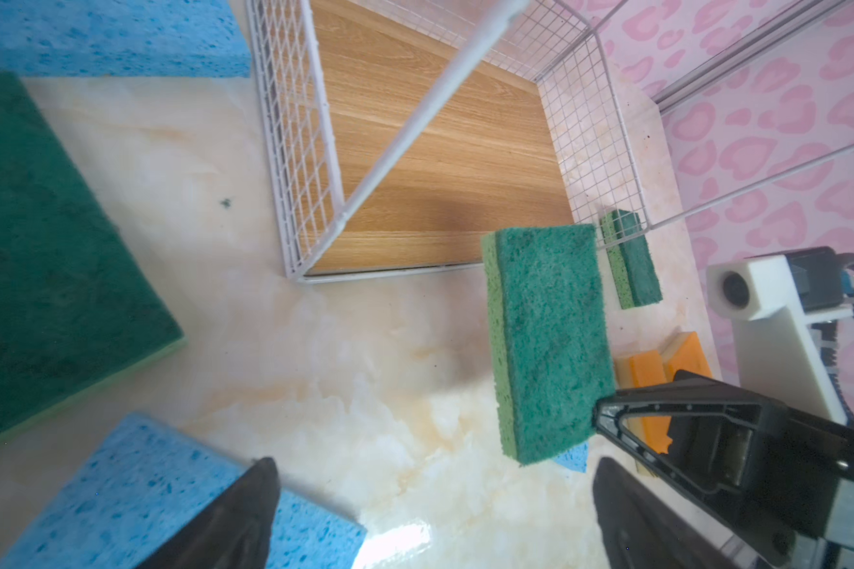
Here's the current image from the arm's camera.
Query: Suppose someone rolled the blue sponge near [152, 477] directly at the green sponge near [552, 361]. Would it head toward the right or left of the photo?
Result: right
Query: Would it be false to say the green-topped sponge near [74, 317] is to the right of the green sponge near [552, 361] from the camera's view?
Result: yes
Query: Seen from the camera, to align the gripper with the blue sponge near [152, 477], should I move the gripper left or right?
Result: left
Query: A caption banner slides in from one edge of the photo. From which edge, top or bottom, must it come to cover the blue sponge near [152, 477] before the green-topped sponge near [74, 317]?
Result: bottom
